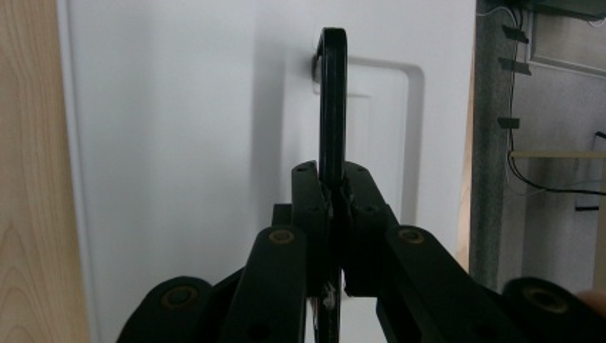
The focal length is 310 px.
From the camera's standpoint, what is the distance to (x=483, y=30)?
1.209 meters

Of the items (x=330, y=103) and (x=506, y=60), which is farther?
(x=506, y=60)

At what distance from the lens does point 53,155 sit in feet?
0.760

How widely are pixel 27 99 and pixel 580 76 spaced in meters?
1.986

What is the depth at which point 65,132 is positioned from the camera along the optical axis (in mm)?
234

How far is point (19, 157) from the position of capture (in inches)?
8.83

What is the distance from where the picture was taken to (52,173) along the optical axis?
23.2 cm

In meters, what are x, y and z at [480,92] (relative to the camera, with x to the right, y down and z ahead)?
(0.715, -0.319, 1.228)

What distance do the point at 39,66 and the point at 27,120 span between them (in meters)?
0.041

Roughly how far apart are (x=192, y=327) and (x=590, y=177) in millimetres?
2095

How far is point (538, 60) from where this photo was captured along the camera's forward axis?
4.377ft

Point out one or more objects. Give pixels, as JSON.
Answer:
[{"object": "white lid", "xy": [177, 143]}]

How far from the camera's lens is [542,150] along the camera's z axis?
130.1 centimetres

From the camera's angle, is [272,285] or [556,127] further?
[556,127]

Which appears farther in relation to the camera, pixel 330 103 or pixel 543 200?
pixel 543 200

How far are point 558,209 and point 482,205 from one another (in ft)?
1.705

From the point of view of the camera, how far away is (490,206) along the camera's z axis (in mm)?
1284

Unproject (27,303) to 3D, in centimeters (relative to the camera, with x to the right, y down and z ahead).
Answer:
(-20.5, 9.8, 23.1)
